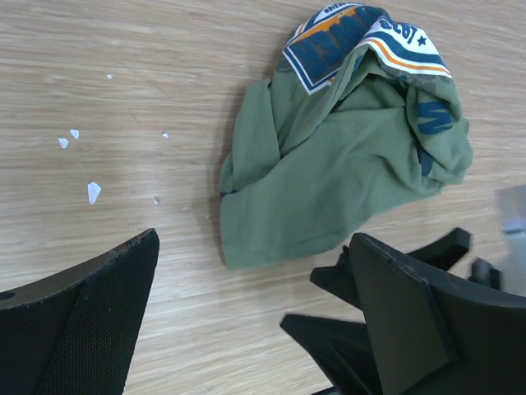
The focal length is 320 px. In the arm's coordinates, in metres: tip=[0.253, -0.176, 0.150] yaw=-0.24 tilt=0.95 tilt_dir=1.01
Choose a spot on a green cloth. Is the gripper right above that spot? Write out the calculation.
Green cloth: at (353, 133)
Going straight down, the gripper lands at: (191, 221)
Offset right in the picture ≈ 0.125 m
Offset up in the picture ≈ 0.075 m
Picture right, in the arm's axes = (cos(yaw), sin(yaw)) = (cos(-0.24), sin(-0.24)) = (0.971, -0.238)
Picture up, in the arm's axes = (-sin(yaw), cos(yaw)) = (0.238, 0.971)
Move = offset right * picture right + offset up * picture up = 0.125 * (0.971, -0.238) + 0.075 * (0.238, 0.971) = (0.139, 0.043) m
Target = tip + move = (0.253, -0.176) + (0.139, 0.043) = (0.392, -0.133) m
Distance to move = sqrt(0.139^2 + 0.043^2) = 0.145 m
Lined up (within 0.02 m)? 0.145 >= 0.02, so no
